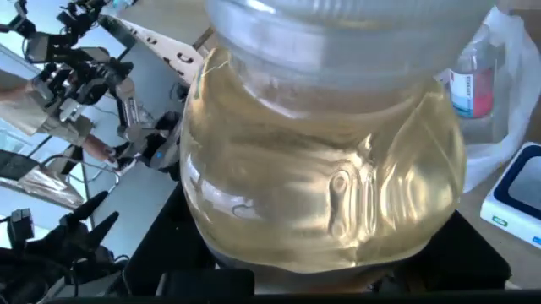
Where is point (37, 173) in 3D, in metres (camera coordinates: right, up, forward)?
(-2.725, -0.275, 3.174)

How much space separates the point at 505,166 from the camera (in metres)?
0.382

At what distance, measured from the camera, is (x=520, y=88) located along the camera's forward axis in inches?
16.21

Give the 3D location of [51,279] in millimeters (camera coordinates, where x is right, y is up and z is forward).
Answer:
(-397, -234, 490)

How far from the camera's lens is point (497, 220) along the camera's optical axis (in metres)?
0.359

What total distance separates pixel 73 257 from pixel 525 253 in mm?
719

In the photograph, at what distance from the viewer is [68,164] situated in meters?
3.541

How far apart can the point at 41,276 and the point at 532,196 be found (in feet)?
2.527

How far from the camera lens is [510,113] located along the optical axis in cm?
40.4

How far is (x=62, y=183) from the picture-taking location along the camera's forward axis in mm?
3383

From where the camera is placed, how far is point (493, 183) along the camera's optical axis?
0.387 m

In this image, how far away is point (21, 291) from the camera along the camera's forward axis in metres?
0.463

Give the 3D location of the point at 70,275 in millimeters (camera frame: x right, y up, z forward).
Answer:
(-371, -234, 503)

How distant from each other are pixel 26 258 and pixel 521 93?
0.843 m

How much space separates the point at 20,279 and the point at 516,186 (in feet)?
2.561

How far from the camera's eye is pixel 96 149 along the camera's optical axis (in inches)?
135.47

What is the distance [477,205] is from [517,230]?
64mm
